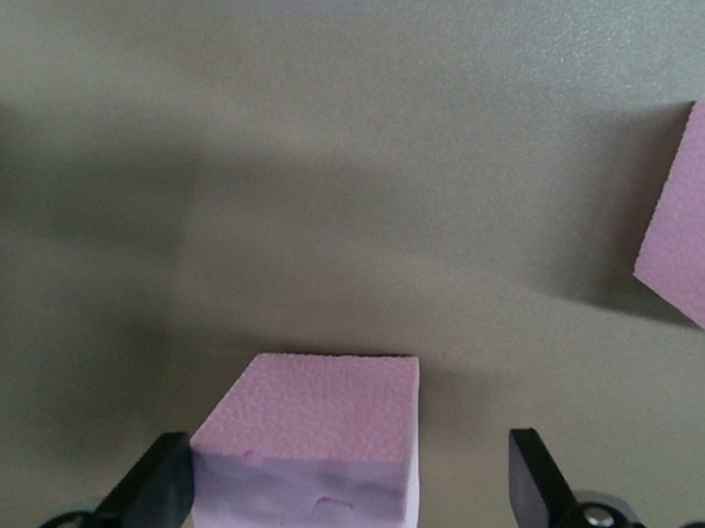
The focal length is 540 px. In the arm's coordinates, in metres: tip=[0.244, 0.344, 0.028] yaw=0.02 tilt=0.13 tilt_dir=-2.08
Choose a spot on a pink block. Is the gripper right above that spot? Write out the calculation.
Pink block: pixel (305, 454)
Spot straight below the gripper: (352, 438)
Gap right in the picture: about -0.009 m
Gap up in the picture: about 0.013 m (measured in the arm's xy plane; from this camera angle, the point appears below the landing spot)
Picture right, in the arm's axes = (cos(yaw), sin(yaw)) = (cos(0.02), sin(0.02)) = (1.000, 0.020)
Picture up, in the arm's axes = (-sin(yaw), cos(yaw)) = (-0.020, 1.000)
Move = gap right * picture right + gap up * picture up = -0.009 * (1.000, 0.020) + 0.013 * (-0.020, 1.000) = (-0.009, 0.013) m
New position = tip + move = (0.244, 0.344) + (-0.009, 0.013) = (0.235, 0.357) m
Distance to move = sqrt((-0.009)^2 + 0.013^2) = 0.016 m
Lined up (within 0.02 m)? 0.016 < 0.02, so yes
